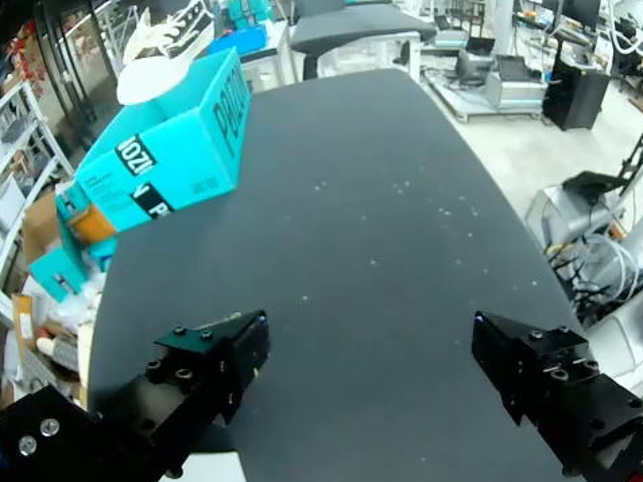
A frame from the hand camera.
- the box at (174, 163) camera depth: 39.2cm.
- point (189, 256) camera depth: 39.5cm.
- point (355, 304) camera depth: 30.5cm.
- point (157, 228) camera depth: 45.1cm.
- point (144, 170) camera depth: 38.6cm.
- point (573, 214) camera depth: 72.6cm.
